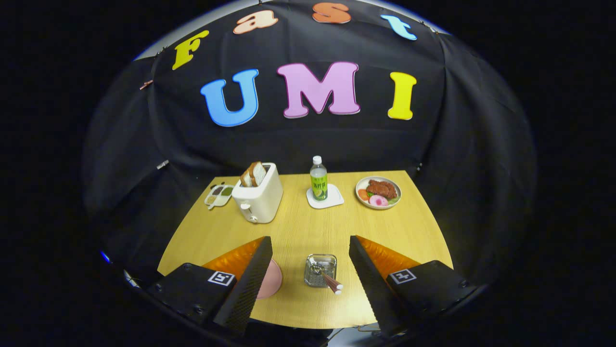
Question: Does point (308, 94) or point (357, 259) sit farther from the camera?
Answer: point (308, 94)

Question: Does point (343, 196) or point (401, 214) sit farther from the camera?
Answer: point (343, 196)

Question: Does point (328, 215) or point (404, 249) sit farther from the camera?
Answer: point (328, 215)

Question: I'm wondering how far point (401, 214) is from point (308, 94).
Answer: 66.2 cm

Question: Depth of point (401, 117) from the viewer?
Answer: 61.5 cm

